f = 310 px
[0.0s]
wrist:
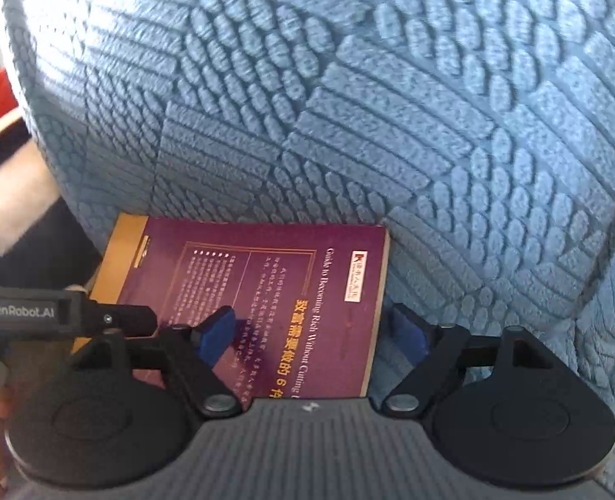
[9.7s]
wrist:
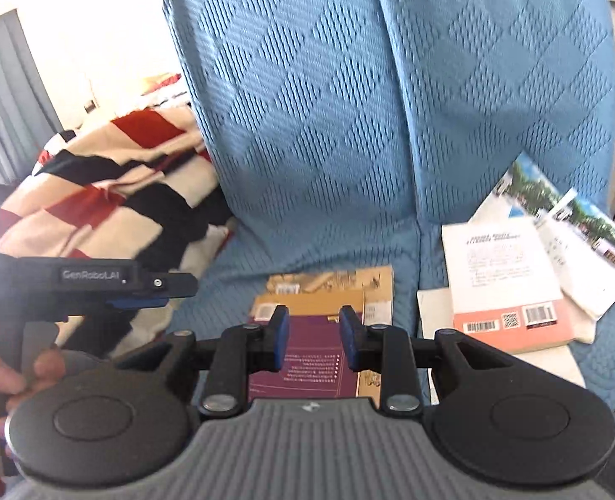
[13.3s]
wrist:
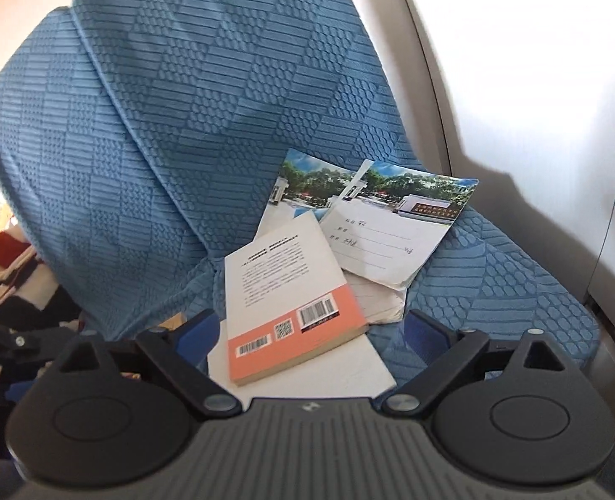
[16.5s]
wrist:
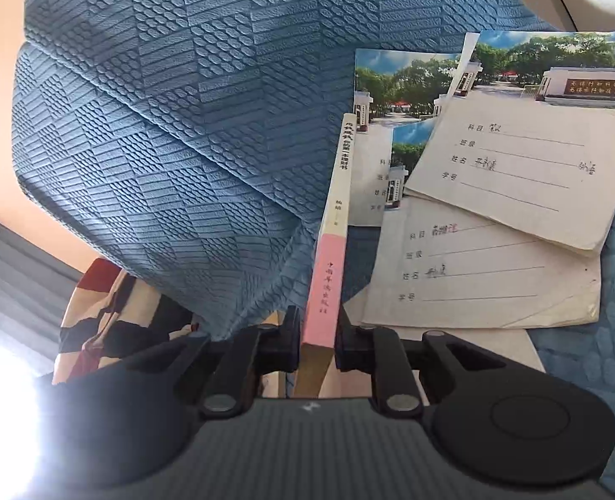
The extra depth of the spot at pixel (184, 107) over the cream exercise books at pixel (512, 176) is 11.5 cm.
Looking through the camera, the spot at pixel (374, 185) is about 29.4 cm away.
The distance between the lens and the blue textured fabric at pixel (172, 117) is 28.4 cm.
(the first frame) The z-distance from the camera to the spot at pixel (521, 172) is 8.4 cm.
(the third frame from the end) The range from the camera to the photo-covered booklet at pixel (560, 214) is 36.4 cm.
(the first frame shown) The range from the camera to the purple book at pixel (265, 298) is 14.6 cm.
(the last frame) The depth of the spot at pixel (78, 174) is 38.7 cm.
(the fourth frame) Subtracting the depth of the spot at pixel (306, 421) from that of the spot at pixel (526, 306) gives 7.8 cm.
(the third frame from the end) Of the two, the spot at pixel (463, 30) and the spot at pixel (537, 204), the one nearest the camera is the spot at pixel (463, 30).
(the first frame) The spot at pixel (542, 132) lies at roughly 7.2 cm from the camera.
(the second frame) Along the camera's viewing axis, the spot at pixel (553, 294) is 27.9 cm out.
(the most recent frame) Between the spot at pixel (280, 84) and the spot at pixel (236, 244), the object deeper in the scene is the spot at pixel (236, 244).
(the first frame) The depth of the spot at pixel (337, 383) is 11.7 cm.
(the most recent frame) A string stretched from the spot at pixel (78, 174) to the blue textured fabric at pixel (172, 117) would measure 24.6 cm.
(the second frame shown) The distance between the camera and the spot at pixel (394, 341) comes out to 8.9 cm.
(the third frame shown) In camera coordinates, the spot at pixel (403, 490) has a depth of 3.6 cm.
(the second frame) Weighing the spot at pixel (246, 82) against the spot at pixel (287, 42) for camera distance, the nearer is the spot at pixel (287, 42).
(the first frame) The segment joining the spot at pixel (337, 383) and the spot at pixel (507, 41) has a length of 13.3 cm.
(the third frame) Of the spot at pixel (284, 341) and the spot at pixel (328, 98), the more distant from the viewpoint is the spot at pixel (328, 98).
